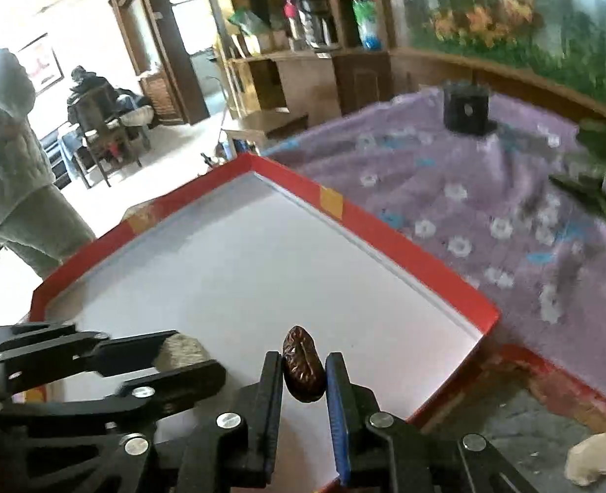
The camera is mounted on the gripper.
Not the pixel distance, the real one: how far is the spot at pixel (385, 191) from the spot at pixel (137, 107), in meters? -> I get 3.423 m.
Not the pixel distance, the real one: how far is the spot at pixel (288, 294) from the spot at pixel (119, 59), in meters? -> I get 5.102 m.
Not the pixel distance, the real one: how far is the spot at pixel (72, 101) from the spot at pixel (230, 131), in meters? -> I get 1.884 m.
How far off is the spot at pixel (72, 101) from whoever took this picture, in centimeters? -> Maybe 186.7 cm.
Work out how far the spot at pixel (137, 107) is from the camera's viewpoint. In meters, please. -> It's 2.708 m away.
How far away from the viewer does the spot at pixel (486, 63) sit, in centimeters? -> The spot at pixel (486, 63) sits about 83.2 cm away.
